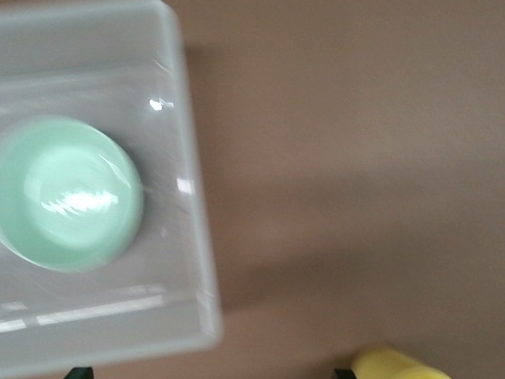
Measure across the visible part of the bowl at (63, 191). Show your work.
True span ≈ 14.0 cm
Edges: (5, 138), (119, 253)
Span in pixels = √((119 − 5)² + (253 − 138)²) = 162 px
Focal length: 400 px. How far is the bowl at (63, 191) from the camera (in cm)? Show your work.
Depth = focal length × true span / span in pixels = 400 × 14.0 / 162 = 34.6 cm
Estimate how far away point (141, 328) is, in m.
0.324
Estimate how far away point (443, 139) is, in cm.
38.8
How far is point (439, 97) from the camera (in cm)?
38.3
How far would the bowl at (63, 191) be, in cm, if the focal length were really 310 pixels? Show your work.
Depth = focal length × true span / span in pixels = 310 × 14.0 / 162 = 26.8 cm
